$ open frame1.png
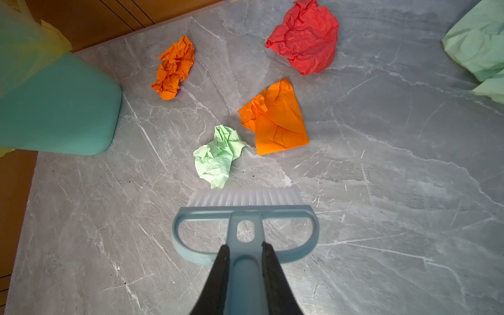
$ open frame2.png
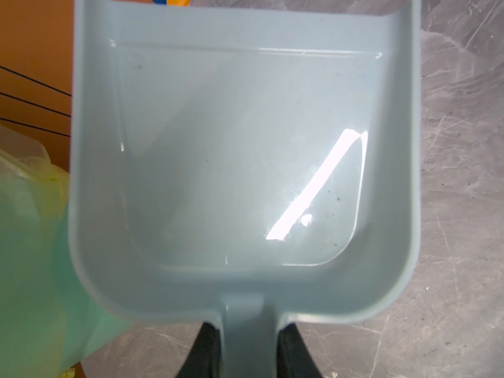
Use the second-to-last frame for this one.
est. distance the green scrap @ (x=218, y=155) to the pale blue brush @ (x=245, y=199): 16.2 cm.
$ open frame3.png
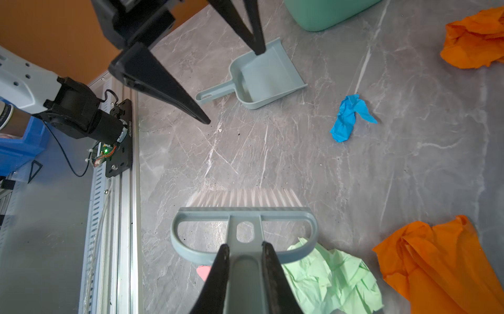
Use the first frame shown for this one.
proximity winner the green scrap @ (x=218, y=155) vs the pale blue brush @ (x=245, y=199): The pale blue brush.
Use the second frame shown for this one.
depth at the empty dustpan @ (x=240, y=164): 8.2 cm.
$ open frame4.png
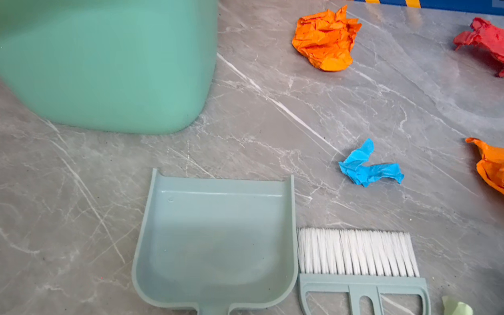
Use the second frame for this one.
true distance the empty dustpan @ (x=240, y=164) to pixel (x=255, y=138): 1.1 cm.
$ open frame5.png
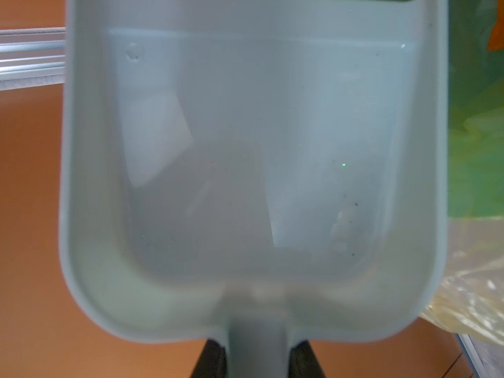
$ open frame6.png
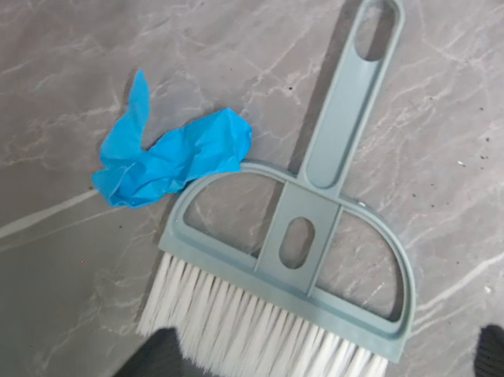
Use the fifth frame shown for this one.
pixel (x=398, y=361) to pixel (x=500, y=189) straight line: 43.3 cm.
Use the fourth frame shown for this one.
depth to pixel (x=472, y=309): 20.7 cm.
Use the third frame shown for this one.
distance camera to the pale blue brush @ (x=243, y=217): 12.4 cm.
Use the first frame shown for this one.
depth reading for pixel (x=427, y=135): 21.6 cm.
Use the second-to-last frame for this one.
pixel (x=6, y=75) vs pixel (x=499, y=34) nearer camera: Pixel (x=499, y=34).
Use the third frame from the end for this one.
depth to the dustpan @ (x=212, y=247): 22.5 cm.
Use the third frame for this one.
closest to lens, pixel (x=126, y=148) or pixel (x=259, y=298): Pixel (x=259, y=298).
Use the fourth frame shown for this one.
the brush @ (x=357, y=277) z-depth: 21.4 cm.
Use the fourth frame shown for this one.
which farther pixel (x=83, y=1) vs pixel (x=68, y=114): Pixel (x=68, y=114).
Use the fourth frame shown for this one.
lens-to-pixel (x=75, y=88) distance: 23.1 cm.
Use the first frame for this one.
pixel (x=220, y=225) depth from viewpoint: 29.0 cm.
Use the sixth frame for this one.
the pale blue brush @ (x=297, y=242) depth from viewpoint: 17.6 cm.
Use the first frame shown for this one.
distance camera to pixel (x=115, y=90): 40.8 cm.
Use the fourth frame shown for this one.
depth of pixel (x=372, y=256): 22.7 cm.
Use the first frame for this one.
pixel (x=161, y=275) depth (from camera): 31.4 cm.
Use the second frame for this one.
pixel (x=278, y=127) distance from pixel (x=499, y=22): 29.7 cm.
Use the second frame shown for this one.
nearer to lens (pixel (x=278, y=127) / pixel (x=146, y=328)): Pixel (x=278, y=127).
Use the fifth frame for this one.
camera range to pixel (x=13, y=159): 29.0 cm.
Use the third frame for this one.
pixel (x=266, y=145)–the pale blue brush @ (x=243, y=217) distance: 17.4 cm.
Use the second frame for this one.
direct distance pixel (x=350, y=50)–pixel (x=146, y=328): 44.5 cm.
